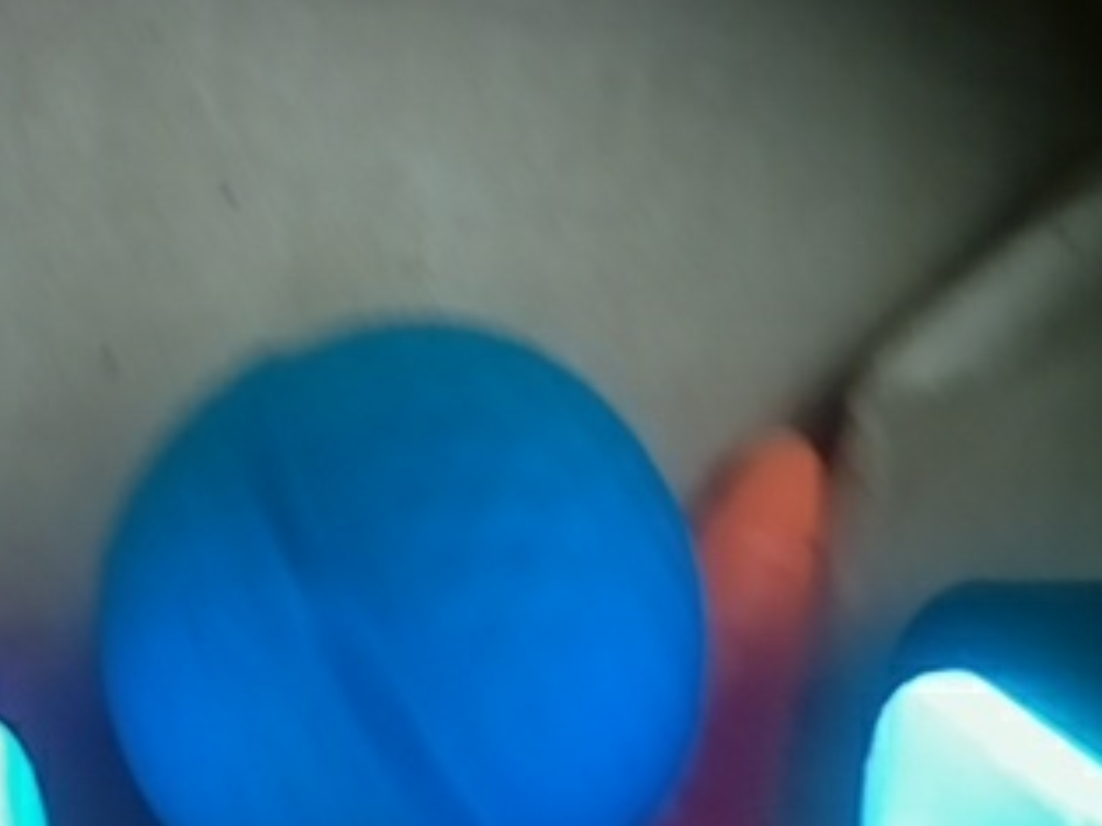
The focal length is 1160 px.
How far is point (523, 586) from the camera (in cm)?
6.4
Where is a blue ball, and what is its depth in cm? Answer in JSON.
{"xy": [404, 607], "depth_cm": 6.2}
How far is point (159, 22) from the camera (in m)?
0.09
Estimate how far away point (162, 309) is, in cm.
9.3
